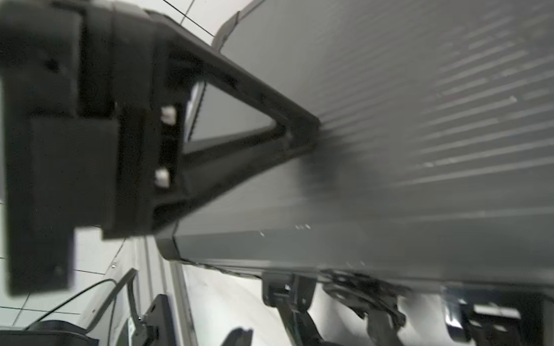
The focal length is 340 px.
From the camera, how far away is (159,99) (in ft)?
0.318

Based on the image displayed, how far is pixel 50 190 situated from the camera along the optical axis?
0.085m

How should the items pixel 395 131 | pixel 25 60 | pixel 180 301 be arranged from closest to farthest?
pixel 25 60, pixel 395 131, pixel 180 301

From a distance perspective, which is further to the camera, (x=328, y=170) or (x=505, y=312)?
(x=328, y=170)

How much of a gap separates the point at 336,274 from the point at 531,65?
10.6 cm

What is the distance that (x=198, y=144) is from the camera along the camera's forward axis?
0.134 m

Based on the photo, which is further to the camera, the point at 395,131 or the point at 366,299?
the point at 366,299

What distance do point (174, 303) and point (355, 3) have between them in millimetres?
354

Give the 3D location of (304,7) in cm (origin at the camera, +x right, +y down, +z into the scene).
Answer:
(1.8, -9.9, 20.9)

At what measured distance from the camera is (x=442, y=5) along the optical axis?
0.425ft

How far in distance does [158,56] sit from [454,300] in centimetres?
12.7

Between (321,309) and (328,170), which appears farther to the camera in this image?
(321,309)

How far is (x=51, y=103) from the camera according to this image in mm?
81

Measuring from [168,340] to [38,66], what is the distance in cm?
34.1

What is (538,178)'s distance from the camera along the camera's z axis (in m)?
0.087

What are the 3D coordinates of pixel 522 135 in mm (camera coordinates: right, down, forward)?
(74, -11, 93)

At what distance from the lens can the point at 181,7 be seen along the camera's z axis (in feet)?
1.640

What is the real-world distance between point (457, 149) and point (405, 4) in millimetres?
75

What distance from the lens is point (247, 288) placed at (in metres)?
0.318

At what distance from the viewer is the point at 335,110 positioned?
15.7 cm

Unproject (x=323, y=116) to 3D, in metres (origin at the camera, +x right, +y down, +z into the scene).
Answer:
(0.023, -0.026, 0.162)

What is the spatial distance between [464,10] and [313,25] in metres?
0.092

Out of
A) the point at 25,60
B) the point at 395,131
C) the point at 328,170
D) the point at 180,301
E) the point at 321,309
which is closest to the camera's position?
the point at 25,60
